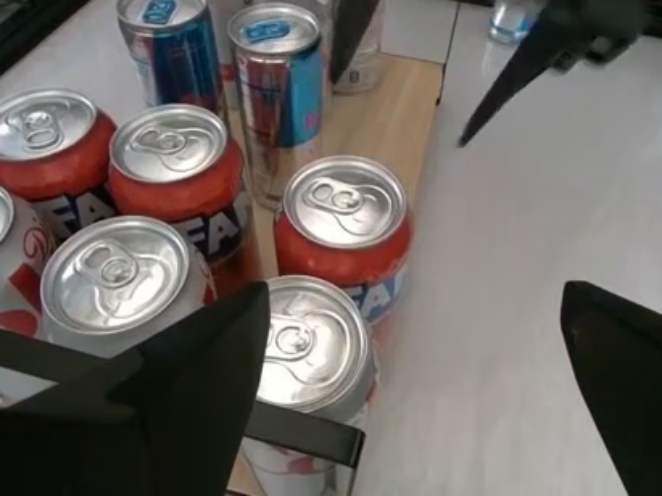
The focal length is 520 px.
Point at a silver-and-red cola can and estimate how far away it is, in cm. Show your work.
Pixel: (343, 221)
Endpoints: (274, 231), (407, 260)
Size in the image = √((407 − 274)² + (260 − 231)²) = 136 px
Actual size ≈ 6.0 cm
Distance from the camera = focal length × actual size / size in the image = 520 × 6.0 / 136 = 22.9 cm
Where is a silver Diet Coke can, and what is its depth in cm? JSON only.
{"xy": [318, 382], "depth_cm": 17.8}
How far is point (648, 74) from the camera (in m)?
0.602
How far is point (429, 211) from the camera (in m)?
0.446
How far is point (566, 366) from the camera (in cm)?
36.4
